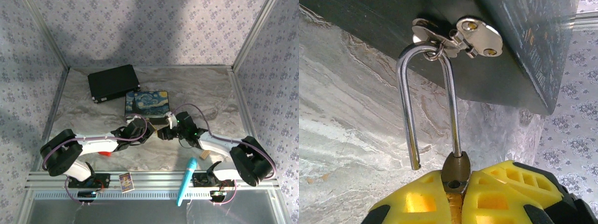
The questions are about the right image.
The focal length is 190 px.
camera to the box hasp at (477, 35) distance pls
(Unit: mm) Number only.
65
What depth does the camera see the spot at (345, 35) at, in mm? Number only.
108
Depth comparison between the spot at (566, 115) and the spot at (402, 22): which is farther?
spot at (566, 115)
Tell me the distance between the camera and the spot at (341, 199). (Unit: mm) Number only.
125
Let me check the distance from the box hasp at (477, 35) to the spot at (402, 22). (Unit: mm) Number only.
30
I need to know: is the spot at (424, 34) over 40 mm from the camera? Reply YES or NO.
YES
